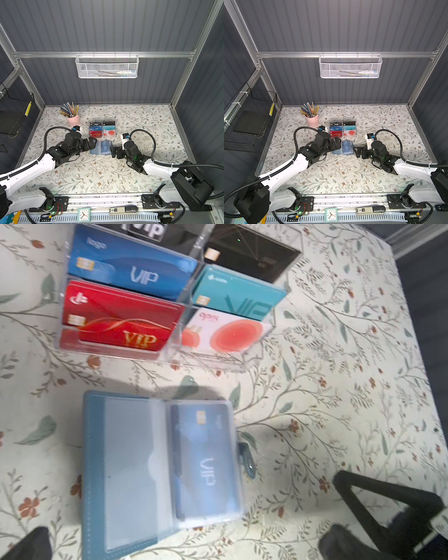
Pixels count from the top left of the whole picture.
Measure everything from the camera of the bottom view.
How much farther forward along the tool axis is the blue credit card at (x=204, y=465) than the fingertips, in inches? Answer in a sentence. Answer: Along the tool axis, the blue credit card at (x=204, y=465) sits beyond the tool tip by 4.7in.
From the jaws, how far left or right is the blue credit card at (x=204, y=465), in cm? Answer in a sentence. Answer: The lateral shift required before the jaws line up with the blue credit card at (x=204, y=465) is 1.7cm to the right.
